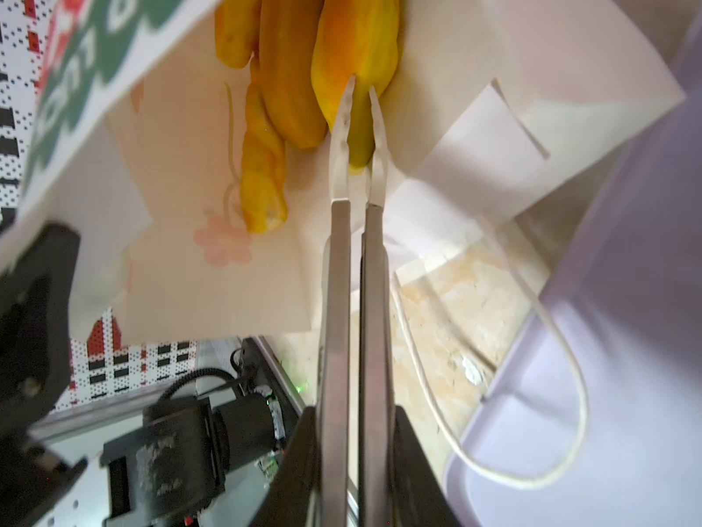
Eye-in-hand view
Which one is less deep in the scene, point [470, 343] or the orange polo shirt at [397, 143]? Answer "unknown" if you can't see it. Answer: unknown
what is distance between point [500, 269] and point [340, 56]
Give it in centimetres. Answer: 12.8 cm
Point [549, 406] — depth? Give it in centimetres. Answer: 13.8 cm
Locate a yellow loaf and estimate the distance from the camera (centimetres). Answer "unknown" if you can't see it. Answer: [356, 41], 13.8 cm
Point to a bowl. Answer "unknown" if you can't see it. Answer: unknown
